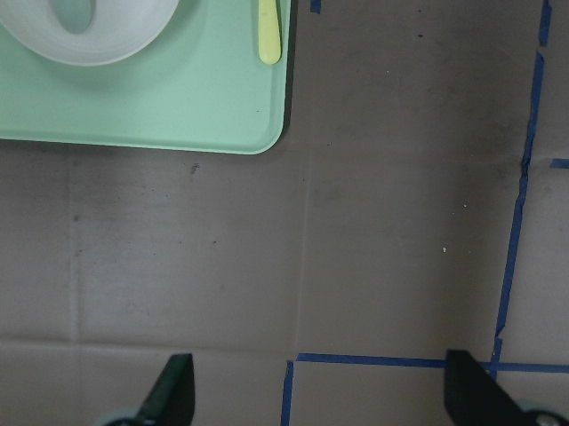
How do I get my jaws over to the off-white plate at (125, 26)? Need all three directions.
Should be 174 mm to the left, 222 mm up and 273 mm forward.
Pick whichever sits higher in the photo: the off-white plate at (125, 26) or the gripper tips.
In the photo, the off-white plate at (125, 26) appears higher than the gripper tips.
